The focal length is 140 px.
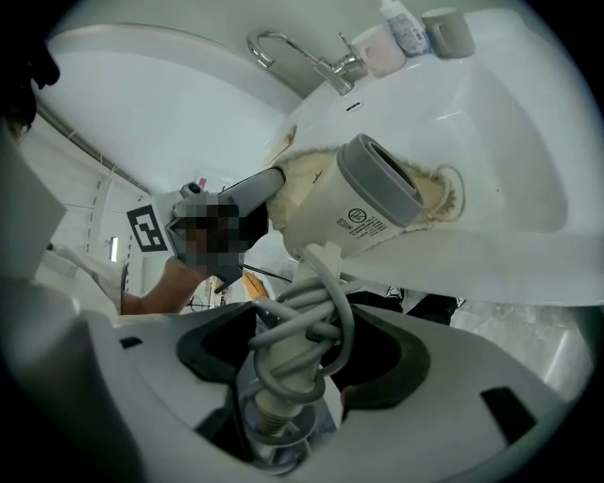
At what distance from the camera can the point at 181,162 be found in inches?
35.24

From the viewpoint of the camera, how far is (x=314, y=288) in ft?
0.271

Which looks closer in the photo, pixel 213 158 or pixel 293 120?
pixel 293 120

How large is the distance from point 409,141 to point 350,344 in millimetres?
424

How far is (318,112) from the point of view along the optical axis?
344mm

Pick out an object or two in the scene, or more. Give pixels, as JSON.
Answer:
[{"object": "rigid hair dryer", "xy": [354, 203]}]

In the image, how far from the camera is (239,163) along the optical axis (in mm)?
862

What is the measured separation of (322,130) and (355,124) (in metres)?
0.103

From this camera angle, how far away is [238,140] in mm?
615

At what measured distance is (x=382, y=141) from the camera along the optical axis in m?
0.315

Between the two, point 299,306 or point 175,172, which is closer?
point 299,306

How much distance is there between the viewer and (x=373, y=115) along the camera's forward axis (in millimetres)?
267

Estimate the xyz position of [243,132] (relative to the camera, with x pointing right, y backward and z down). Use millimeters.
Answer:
(-274, -554, -505)

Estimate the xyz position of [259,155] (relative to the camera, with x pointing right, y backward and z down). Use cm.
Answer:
(-24.2, -73.5, -48.4)

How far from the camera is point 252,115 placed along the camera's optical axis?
1.483 ft

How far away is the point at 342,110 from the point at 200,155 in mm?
982

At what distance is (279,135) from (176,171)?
1.122 metres
